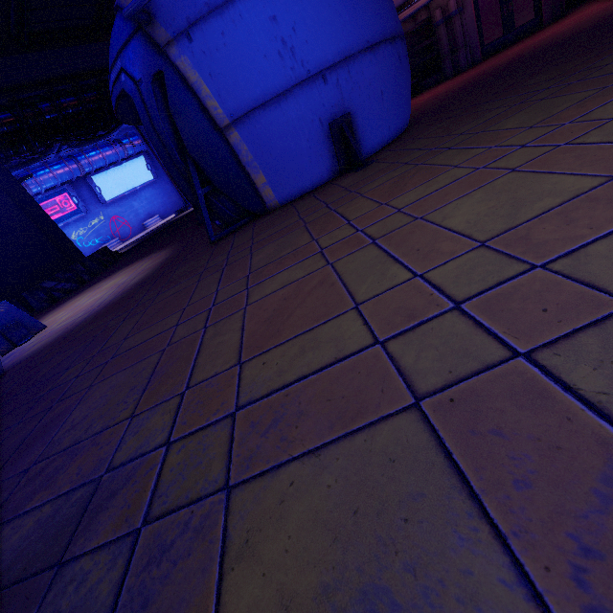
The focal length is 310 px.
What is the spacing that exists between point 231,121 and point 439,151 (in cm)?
360

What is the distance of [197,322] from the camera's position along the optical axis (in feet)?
10.3

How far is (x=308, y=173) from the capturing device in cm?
619

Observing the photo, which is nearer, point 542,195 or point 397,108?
point 542,195

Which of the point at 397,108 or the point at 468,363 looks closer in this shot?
the point at 468,363

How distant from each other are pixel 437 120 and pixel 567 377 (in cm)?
708

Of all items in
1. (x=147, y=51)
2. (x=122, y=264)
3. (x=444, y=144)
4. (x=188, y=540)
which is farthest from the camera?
(x=122, y=264)

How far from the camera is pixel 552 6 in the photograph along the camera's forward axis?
13.0m

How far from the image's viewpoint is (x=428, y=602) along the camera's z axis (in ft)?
2.52

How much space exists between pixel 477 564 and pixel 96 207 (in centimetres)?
4231

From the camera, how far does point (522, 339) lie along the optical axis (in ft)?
4.12

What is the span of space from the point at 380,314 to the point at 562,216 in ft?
3.96

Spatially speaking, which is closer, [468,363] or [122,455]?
[468,363]

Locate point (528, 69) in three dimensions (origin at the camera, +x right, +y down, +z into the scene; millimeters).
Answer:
(4666, -4988, 6449)

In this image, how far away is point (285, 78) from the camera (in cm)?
525

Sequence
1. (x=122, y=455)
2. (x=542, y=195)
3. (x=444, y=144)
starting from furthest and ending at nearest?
(x=444, y=144) → (x=542, y=195) → (x=122, y=455)

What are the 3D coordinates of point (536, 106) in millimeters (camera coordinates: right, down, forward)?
(2930, -2540, 3898)

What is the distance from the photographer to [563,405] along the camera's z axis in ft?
3.24

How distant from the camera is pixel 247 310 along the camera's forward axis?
2.79 m

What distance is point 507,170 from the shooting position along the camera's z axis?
2695 millimetres

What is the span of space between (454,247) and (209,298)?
266cm

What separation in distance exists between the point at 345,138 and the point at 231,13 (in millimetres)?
2644

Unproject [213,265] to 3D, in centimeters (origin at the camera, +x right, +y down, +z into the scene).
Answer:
(-150, -65, 492)
